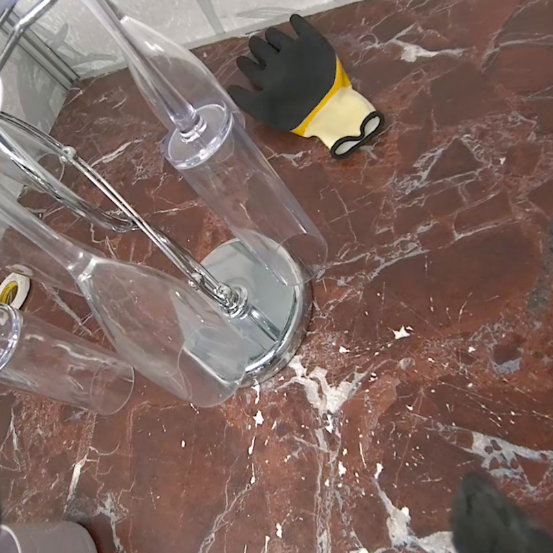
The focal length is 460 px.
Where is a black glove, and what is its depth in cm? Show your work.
Position in the image: (302, 98)
Edge pixels: (264, 122), (340, 65)
Size in the image = √((340 − 264)² + (122 − 65)²) = 95 px
Actual size ≈ 10.3 cm
Distance from the camera = focal length × actual size ÷ size in the image = 460 × 10.3 ÷ 95 = 49.9 cm
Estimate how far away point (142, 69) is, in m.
0.233
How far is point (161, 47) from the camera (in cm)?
23.2
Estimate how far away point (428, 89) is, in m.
0.476
